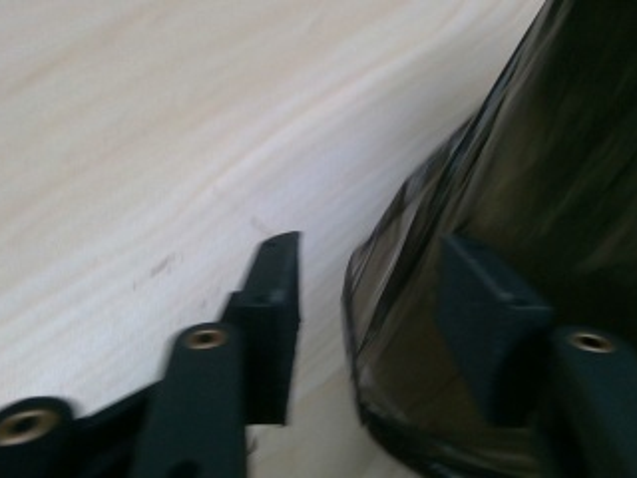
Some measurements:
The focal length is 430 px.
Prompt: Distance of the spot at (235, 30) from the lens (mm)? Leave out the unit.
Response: 275

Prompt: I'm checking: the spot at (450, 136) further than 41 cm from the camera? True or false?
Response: False

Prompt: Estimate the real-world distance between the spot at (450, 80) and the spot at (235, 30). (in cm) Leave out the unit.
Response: 13.9

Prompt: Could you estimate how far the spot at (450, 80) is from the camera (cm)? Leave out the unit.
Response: 26.4

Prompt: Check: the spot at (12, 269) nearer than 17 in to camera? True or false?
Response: True

